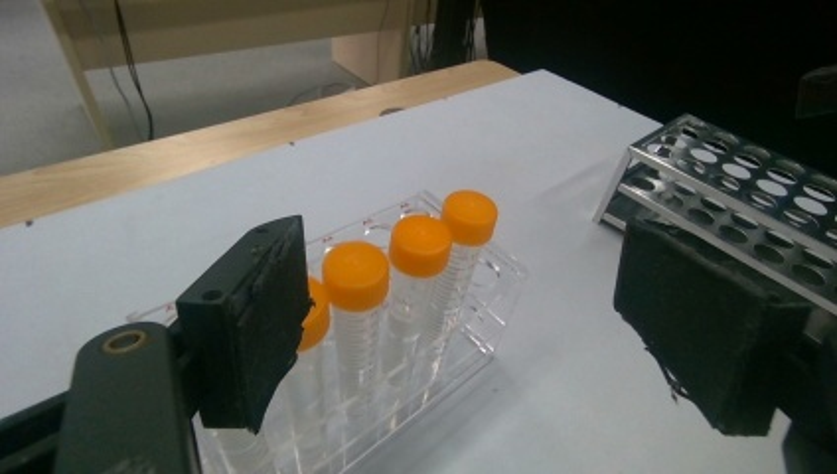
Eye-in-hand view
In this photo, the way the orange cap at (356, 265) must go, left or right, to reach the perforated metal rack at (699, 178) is right.
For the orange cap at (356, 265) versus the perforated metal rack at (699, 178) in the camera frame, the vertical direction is down.
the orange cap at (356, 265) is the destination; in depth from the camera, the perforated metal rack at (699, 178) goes closer
